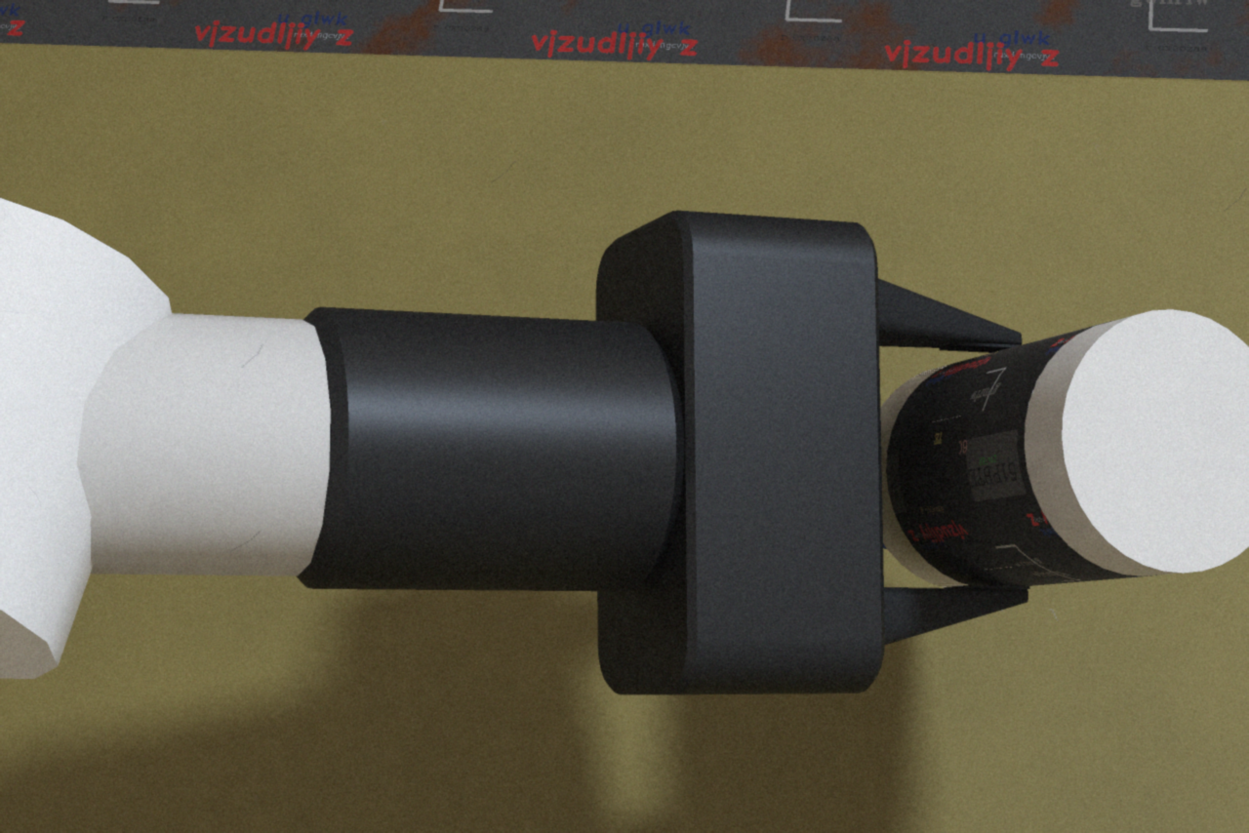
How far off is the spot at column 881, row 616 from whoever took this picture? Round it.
~51 centimetres
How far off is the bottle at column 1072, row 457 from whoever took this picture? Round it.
~49 centimetres
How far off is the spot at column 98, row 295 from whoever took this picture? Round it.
~47 centimetres
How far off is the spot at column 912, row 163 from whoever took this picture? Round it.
~72 centimetres
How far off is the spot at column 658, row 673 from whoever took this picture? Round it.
~51 centimetres
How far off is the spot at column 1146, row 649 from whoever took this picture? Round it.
~64 centimetres
